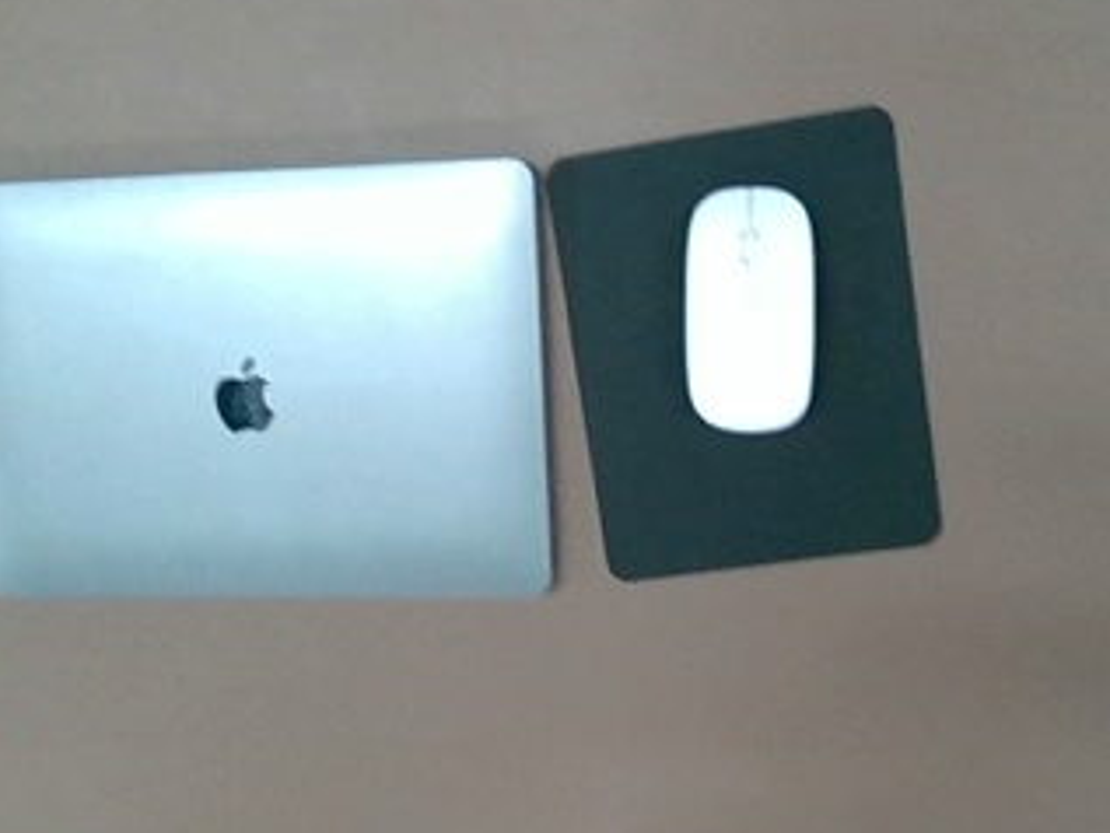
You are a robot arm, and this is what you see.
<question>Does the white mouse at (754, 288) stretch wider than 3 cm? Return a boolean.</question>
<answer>True</answer>
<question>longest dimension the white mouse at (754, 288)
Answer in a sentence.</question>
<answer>The span of the white mouse at (754, 288) along its longest direction is 11.4 cm.</answer>
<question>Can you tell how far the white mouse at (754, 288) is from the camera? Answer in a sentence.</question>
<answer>The range from the camera to the white mouse at (754, 288) is 62.9 cm.</answer>
